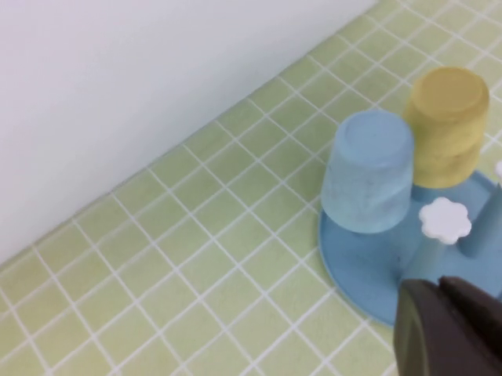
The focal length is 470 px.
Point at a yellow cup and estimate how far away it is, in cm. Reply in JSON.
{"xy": [447, 107], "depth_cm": 38.3}
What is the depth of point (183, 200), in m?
0.563
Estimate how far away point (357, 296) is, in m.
0.455
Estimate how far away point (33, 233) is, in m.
0.529
